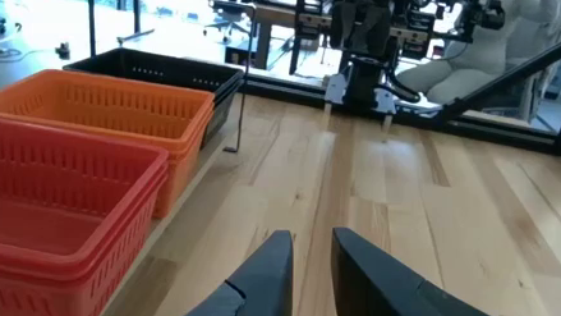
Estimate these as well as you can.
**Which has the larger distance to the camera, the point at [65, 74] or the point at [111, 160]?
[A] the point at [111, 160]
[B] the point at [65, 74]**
B

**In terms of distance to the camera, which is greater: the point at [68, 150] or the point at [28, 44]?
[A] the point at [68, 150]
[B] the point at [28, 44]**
B

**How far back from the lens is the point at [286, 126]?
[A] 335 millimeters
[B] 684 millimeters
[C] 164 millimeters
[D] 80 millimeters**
B

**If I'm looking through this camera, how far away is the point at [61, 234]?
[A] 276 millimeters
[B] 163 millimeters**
A

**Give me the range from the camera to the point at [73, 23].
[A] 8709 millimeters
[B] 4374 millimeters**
B

